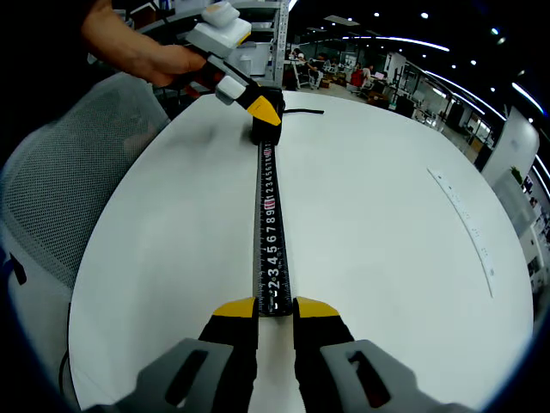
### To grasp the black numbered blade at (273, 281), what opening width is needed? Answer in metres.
Roughly 0.023 m.

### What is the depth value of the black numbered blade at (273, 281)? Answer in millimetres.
Roughly 126 mm.

